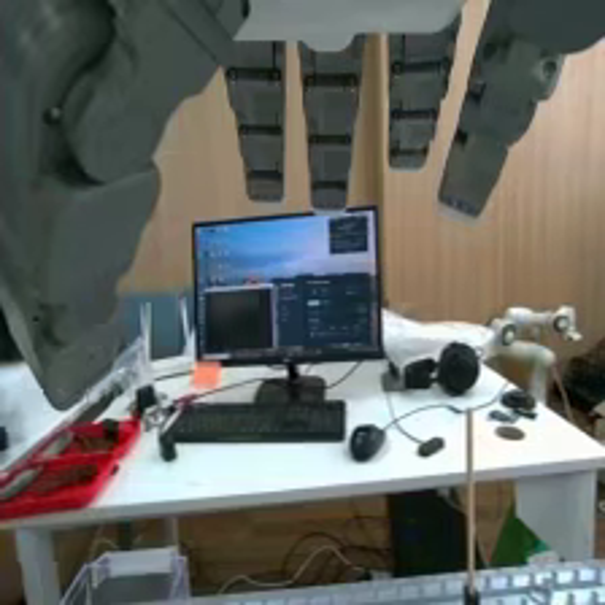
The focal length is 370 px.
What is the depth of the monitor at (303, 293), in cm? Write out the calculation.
Real span ≈ 54.2 cm
Endpoints: (194, 299), (380, 290)
Span in pixels = √((380 − 194)² + (299 − 290)²) = 186 px
Depth = focal length × real span / span in pixels = 370 × 54.2 / 186 = 107.8 cm
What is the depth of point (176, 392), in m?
1.17
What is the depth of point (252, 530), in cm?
186.1
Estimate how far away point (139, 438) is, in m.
0.91
